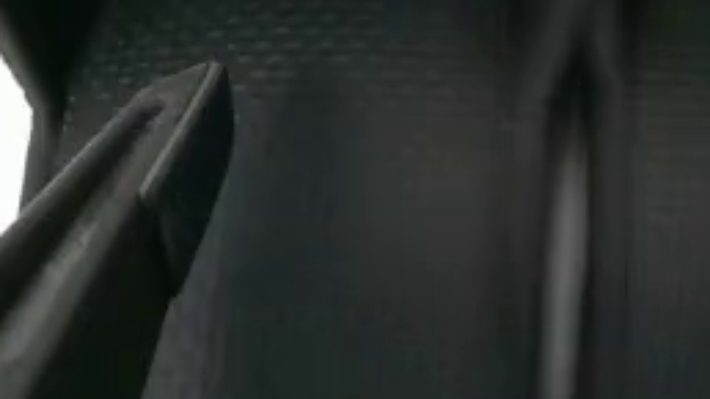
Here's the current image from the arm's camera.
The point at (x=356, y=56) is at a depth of 14.1 centimetres.
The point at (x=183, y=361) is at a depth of 13.8 centimetres.
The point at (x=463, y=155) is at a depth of 13.4 centimetres.
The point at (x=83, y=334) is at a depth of 9.2 centimetres.
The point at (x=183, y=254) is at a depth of 11.5 centimetres.
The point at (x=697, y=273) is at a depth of 12.5 centimetres.
